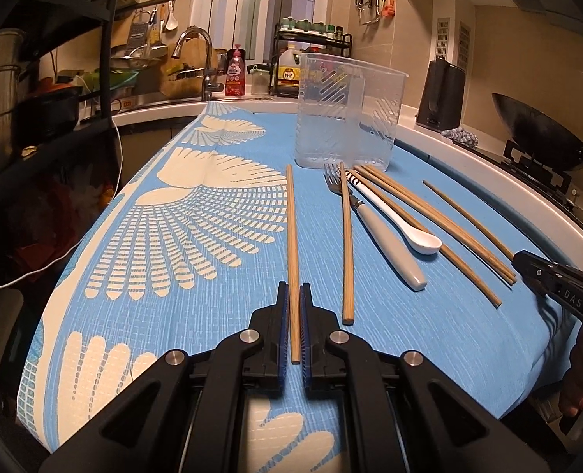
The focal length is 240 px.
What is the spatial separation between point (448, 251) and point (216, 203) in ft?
0.67

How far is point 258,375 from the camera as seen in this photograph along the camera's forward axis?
6.5 centimetres

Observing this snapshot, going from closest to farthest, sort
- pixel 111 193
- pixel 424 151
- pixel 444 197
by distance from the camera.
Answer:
pixel 444 197 → pixel 424 151 → pixel 111 193

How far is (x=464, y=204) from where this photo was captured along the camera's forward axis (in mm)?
270

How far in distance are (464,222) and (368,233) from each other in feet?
0.46

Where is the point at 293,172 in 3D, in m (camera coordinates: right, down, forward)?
(0.002, -0.080, 0.289)

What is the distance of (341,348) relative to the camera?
72 mm

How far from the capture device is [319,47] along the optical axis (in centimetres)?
98.2

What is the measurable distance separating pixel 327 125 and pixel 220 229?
204 mm

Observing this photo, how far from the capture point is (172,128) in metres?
0.64

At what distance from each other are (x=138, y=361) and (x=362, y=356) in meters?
0.10

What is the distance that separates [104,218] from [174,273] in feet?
0.31

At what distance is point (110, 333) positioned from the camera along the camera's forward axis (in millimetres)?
87

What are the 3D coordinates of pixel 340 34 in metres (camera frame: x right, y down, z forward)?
(0.254, -1.068, 0.911)

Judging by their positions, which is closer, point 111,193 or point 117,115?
point 117,115

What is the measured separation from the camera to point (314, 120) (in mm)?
280

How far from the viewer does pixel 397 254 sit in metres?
0.16

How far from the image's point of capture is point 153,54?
30.77 inches

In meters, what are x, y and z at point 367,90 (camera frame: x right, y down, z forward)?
(0.098, -0.191, 0.259)

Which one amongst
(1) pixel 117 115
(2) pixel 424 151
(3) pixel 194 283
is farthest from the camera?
(1) pixel 117 115

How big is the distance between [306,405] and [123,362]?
8.4 centimetres

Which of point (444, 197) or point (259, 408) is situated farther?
point (444, 197)

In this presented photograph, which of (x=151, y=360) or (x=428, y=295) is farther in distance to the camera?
(x=428, y=295)
